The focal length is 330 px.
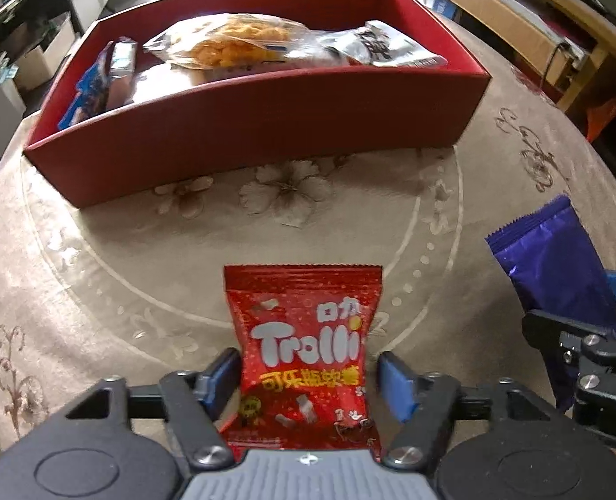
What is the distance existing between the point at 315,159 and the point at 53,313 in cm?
19.0

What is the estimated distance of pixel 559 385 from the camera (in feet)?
0.367

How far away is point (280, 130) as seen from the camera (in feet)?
0.565

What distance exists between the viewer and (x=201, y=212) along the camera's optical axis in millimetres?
184

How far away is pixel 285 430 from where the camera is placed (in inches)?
4.58

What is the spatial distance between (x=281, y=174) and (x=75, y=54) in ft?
0.635

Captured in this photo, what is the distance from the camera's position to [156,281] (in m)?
0.166

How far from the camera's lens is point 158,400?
3.33 inches

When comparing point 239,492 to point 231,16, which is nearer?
point 239,492

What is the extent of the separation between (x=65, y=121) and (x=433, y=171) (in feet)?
0.739

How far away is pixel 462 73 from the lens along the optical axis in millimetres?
149

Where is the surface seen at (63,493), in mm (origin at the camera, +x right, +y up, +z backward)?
(-45, -42, -34)

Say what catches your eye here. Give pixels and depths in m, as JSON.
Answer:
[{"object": "beige patterned cloth", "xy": [127, 261], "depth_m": 0.171}, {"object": "purple packet", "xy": [553, 264], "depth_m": 0.124}, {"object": "red Trolli bag", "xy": [305, 349], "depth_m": 0.134}]

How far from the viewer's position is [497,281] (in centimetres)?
17.1

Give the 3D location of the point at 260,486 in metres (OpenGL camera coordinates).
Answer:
(-0.009, -0.042, -0.048)

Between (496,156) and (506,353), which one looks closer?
(506,353)

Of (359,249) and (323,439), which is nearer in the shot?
(323,439)

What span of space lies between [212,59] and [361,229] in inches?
5.38
